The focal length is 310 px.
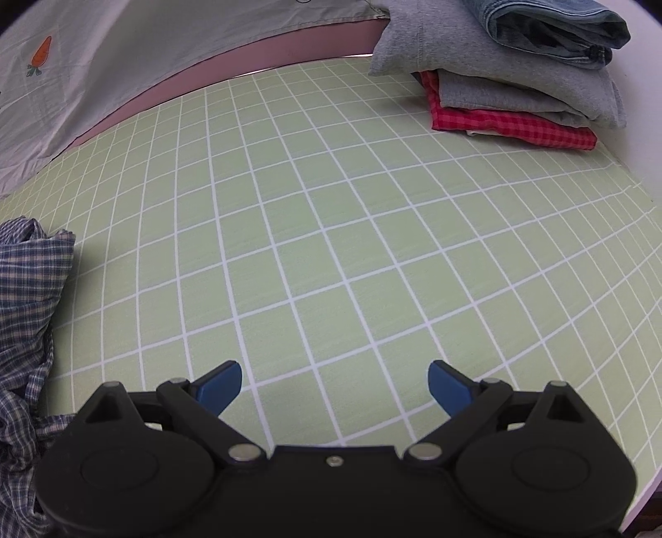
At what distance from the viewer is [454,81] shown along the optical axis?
10.15 inches

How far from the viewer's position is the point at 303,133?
0.959ft

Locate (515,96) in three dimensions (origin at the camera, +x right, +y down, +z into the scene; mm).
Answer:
(196, -209, 246)

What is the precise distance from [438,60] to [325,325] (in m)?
0.273

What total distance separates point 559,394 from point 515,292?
14.9cm

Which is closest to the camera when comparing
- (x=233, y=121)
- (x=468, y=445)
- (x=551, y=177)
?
(x=468, y=445)

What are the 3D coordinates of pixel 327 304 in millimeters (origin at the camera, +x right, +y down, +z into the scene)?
(-7, 11, 198)

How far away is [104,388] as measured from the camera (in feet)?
0.227

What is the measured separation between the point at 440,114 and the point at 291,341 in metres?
0.283

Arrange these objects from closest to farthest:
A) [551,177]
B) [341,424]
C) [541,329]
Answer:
[341,424], [541,329], [551,177]

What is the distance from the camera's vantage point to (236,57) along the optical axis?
1.208 feet

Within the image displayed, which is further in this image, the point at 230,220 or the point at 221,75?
the point at 221,75

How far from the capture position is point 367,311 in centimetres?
19.5

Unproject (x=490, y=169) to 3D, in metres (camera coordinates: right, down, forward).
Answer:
(0.156, -0.120, 0.267)

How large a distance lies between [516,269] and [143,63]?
1.850ft

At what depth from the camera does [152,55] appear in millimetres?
308

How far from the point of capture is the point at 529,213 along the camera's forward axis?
239mm

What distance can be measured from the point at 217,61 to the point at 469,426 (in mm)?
540

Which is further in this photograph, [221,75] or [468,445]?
[221,75]

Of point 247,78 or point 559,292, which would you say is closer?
point 559,292

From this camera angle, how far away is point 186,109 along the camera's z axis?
13.45 inches

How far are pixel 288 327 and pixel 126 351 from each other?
12.3 centimetres

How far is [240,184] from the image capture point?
0.255 metres
